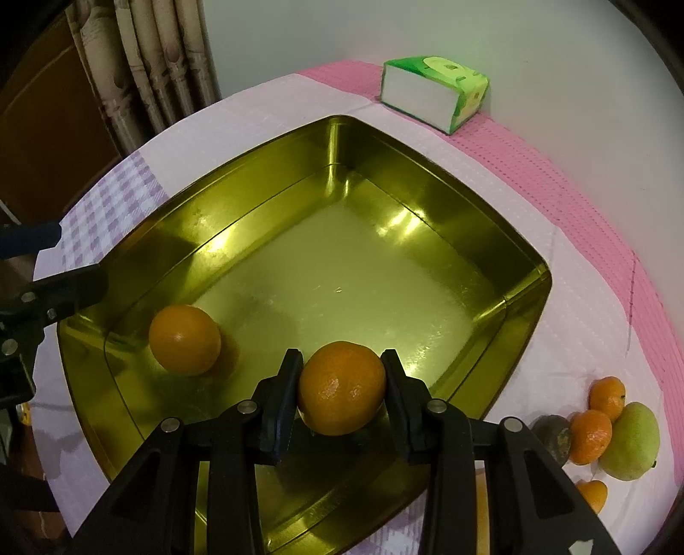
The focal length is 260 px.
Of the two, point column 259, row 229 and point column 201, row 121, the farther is point column 201, row 121.
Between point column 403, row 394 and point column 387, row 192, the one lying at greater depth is point column 387, row 192.
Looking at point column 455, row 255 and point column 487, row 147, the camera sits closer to point column 455, row 255.
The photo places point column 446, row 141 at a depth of 22.8 centimetres.
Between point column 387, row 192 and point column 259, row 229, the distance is 9.5 centimetres.
